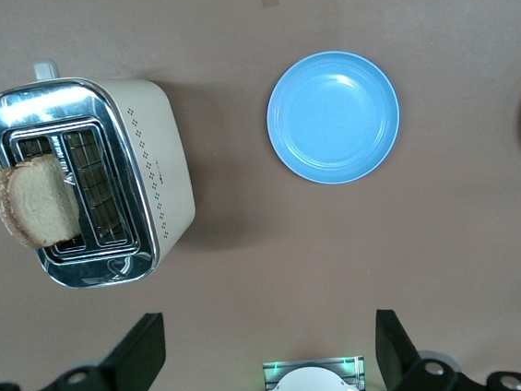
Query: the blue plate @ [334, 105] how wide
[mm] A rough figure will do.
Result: About 197 millimetres, judging by the image.
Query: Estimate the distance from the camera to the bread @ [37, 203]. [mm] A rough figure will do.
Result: 388 millimetres or so.
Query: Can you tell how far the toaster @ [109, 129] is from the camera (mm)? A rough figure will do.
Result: Its depth is about 387 millimetres.
